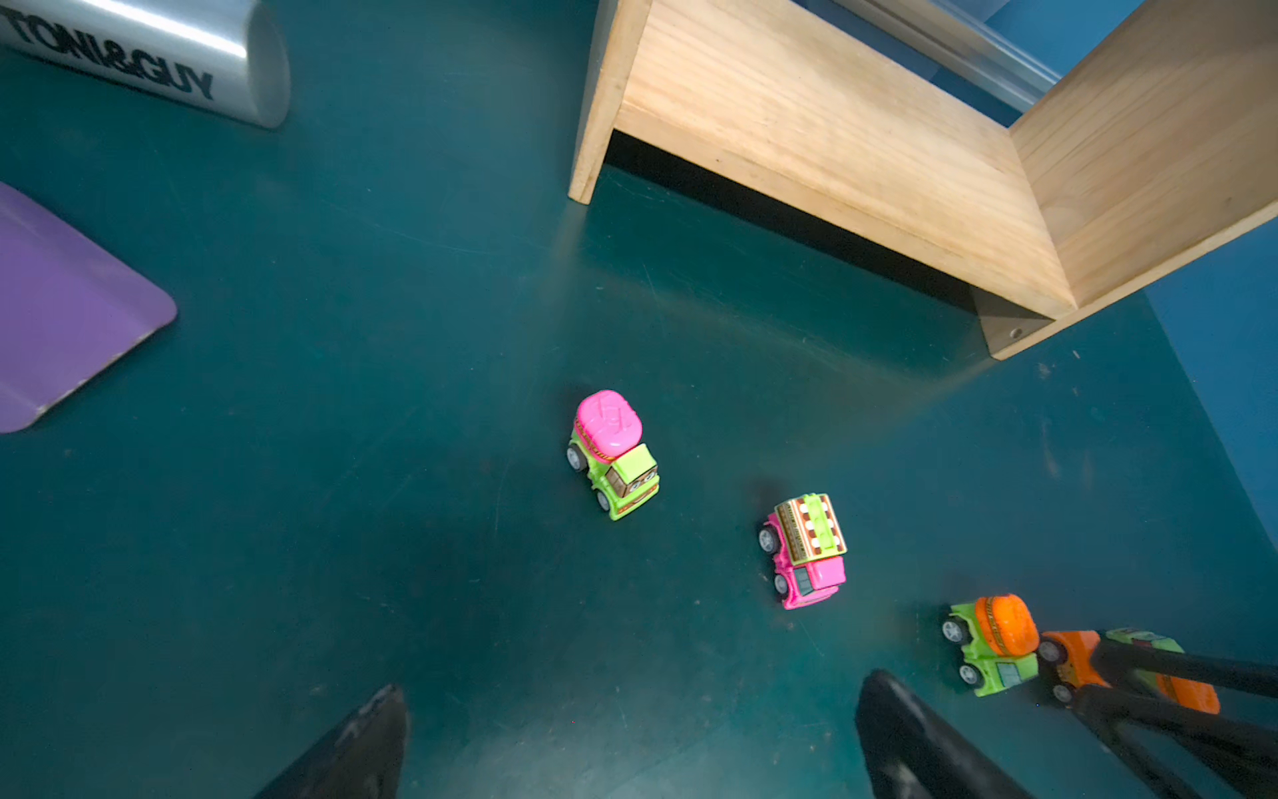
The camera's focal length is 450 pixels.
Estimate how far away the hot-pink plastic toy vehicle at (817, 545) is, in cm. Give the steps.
Real size ≈ 3.6 cm
Endpoints: (773, 562), (843, 537)
Size in pixels = √((843 - 773)² + (562 - 537)²) = 74 px
Distance from the camera = focal length × real size / size in pixels = 450 × 3.6 / 74 = 21.9 cm
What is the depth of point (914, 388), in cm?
33.9
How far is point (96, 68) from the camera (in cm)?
19.3
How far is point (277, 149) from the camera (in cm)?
22.2
